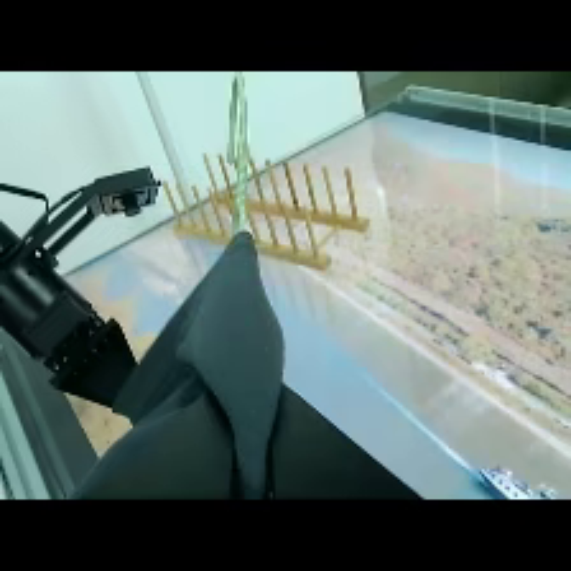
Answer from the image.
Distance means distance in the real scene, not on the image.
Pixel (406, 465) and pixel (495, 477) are 3.1 inches apart.
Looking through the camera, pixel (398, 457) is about 22.6 inches away.
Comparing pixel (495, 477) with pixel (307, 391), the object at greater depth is pixel (307, 391).
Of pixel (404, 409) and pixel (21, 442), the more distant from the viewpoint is pixel (21, 442).
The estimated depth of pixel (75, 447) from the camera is 27.9 inches.
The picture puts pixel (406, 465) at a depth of 22.3 inches.
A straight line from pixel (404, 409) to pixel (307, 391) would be 4.4 inches long.
